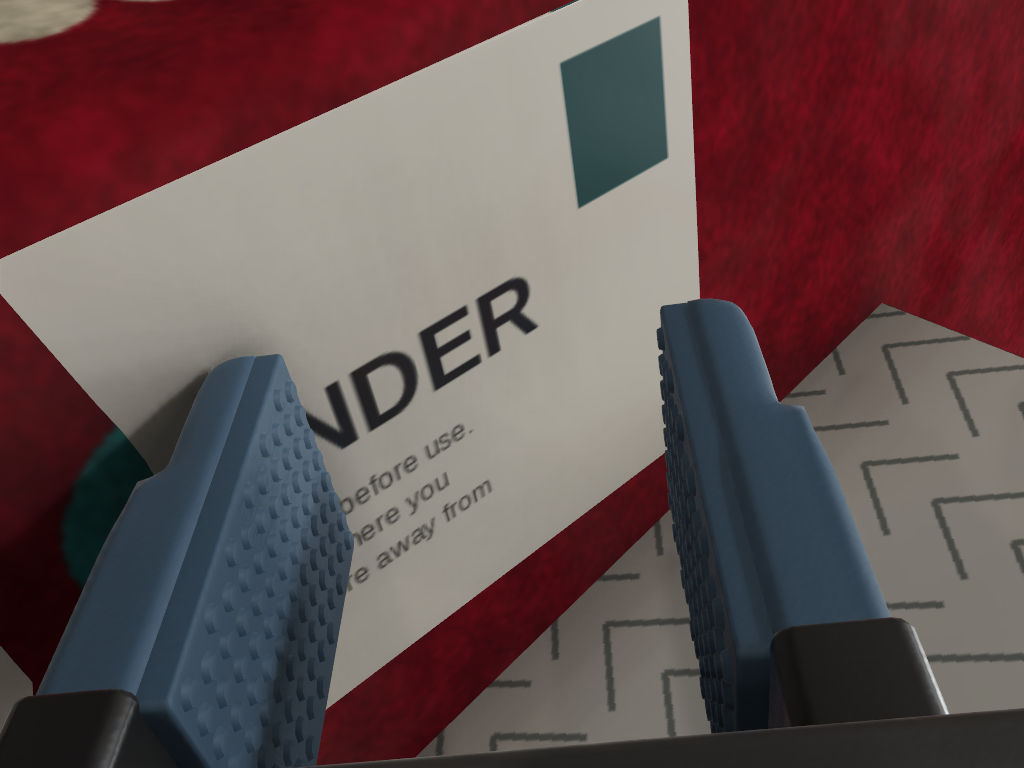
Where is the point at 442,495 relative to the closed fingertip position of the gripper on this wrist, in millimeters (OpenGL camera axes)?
(-9, -12, -31)

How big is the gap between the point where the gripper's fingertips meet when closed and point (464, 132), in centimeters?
4.3

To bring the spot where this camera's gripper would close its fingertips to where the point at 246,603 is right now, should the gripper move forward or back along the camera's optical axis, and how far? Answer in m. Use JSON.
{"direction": "back", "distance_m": 0.030}

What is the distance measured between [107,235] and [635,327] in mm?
99

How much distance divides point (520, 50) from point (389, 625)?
0.328 ft

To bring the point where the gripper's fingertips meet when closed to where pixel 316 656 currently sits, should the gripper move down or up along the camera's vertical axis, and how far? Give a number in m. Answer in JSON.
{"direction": "down", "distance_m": 0.028}

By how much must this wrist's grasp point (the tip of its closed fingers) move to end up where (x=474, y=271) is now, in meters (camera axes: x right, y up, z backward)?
(-0.003, 0.025, -0.014)

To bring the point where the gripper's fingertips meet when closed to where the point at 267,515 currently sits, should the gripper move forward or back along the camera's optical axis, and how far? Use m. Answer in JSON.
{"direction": "back", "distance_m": 0.023}

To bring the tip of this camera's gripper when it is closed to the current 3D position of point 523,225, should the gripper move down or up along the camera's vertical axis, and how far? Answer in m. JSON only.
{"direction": "up", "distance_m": 0.032}

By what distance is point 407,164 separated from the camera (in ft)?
0.424

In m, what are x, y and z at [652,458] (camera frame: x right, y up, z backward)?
(0.030, -0.016, -0.200)

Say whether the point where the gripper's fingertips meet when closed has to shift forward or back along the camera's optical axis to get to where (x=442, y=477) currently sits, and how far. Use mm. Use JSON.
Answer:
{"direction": "forward", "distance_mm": 29}

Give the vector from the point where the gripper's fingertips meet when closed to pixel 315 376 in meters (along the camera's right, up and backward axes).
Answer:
(-0.025, 0.008, -0.003)

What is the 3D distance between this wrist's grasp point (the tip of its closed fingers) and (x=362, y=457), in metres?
0.026

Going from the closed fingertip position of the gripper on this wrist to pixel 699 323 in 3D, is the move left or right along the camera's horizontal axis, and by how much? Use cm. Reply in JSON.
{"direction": "right", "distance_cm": 2.5}

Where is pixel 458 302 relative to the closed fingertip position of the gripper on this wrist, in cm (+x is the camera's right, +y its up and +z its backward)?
(-0.5, 2.0, -1.5)

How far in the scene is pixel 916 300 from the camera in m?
0.253

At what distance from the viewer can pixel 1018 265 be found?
0.949 ft

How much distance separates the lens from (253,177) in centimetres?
11.6

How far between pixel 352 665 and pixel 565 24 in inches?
4.44
